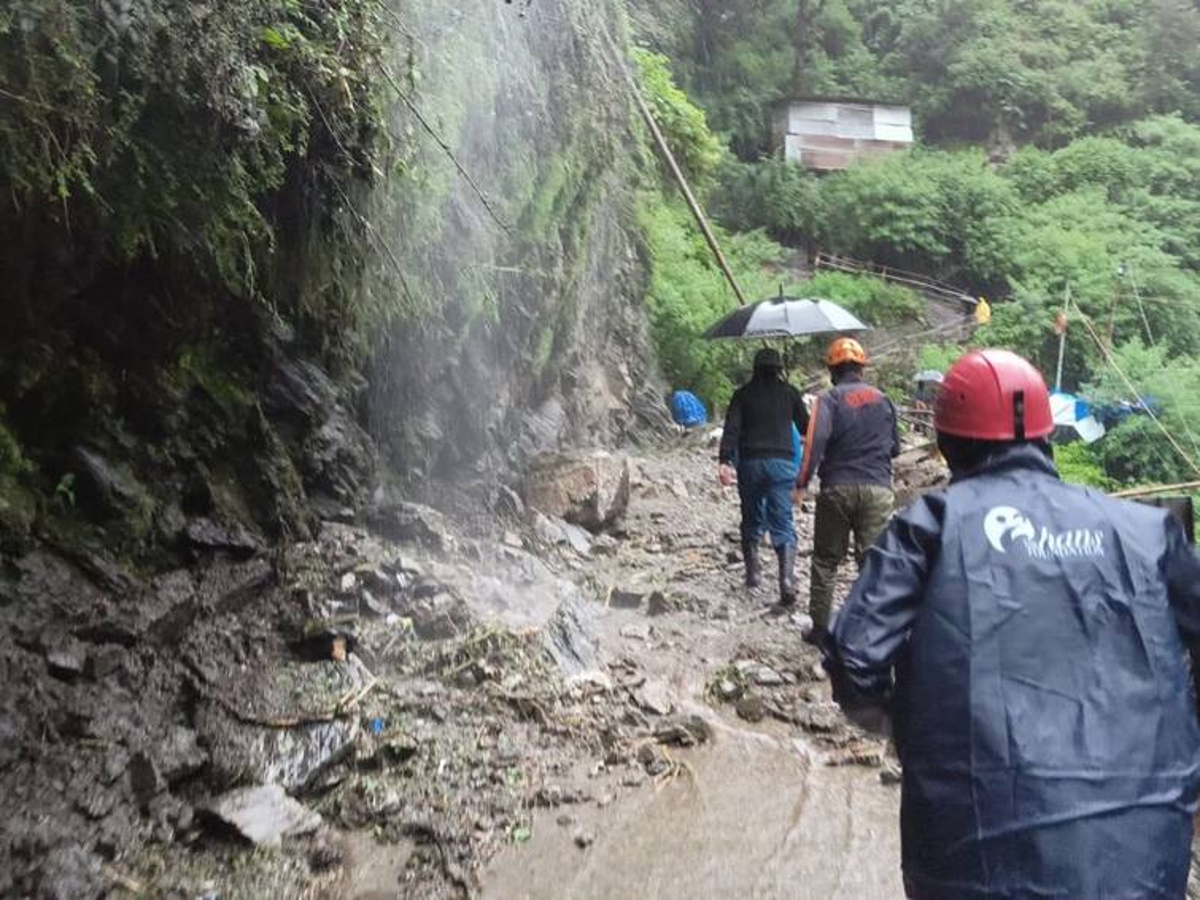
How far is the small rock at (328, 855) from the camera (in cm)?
335.2
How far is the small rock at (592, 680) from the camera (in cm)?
482.4
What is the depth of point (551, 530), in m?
7.707
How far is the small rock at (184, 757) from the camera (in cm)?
360.5
